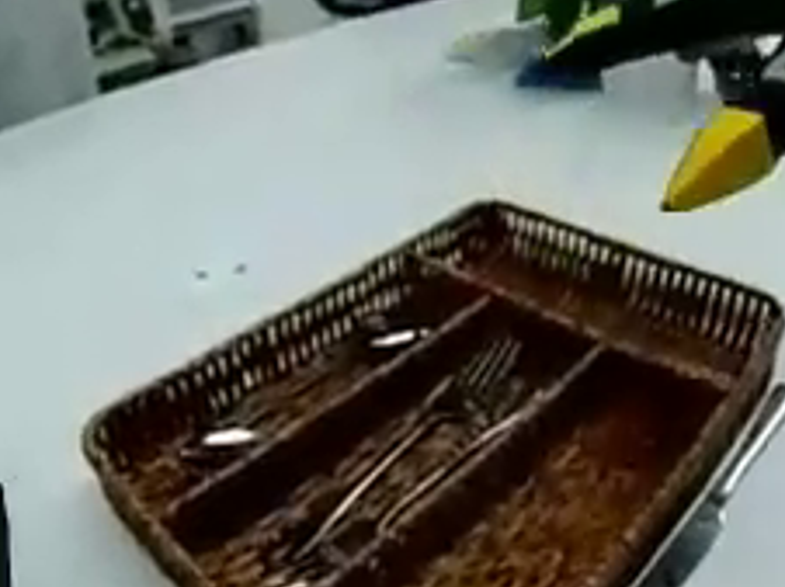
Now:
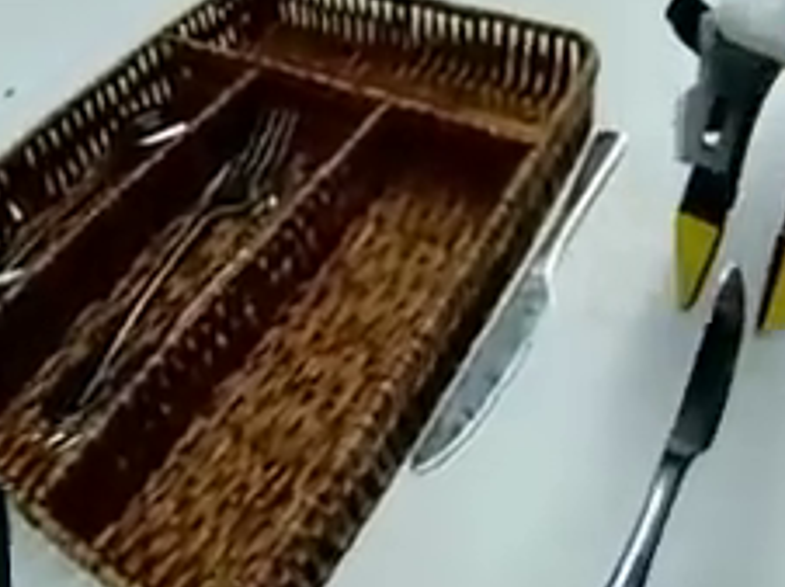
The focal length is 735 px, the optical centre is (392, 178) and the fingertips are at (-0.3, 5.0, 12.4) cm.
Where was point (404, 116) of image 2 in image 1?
[617, 356]
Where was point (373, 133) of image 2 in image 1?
[590, 369]
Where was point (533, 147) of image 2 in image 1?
[726, 394]
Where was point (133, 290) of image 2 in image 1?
[357, 470]
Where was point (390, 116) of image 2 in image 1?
[606, 355]
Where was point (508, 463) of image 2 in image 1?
out of view
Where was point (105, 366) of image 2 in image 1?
[324, 530]
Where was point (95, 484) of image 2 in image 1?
out of view
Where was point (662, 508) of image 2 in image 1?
out of view
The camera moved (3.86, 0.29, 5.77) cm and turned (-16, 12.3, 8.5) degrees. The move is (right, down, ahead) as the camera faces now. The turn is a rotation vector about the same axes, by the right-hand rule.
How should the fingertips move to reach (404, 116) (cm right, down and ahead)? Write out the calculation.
Match in image 1: (617, 356)
Lens distortion: too large to triangulate
Estimated depth ≈ 36.6 cm
Right of the camera = (x - centre x) * depth / focal length = (404 - 392) * 36.6 / 735 = 0.6 cm
Down from the camera = (y - centre y) * depth / focal length = (116 - 178) * 36.6 / 735 = -3.1 cm
From the fingertips = (right, down, depth) - fingertips = (0.6, -3.1, 36.6) - (-0.3, 5.0, 12.4) = (0.9, -8.1, 24.2) cm
Between the fingers? no
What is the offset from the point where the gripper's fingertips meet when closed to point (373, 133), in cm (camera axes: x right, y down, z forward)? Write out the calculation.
Match in image 1: (590, 369)
Lens distortion: too large to triangulate
Estimated depth ≈ 36.2 cm
Right of the camera = (x - centre x) * depth / focal length = (373 - 392) * 36.2 / 735 = -0.9 cm
Down from the camera = (y - centre y) * depth / focal length = (133 - 178) * 36.2 / 735 = -2.2 cm
From the fingertips = (right, down, depth) - fingertips = (-0.9, -2.2, 36.2) - (-0.3, 5.0, 12.4) = (-0.6, -7.2, 23.8) cm
Between the fingers? no
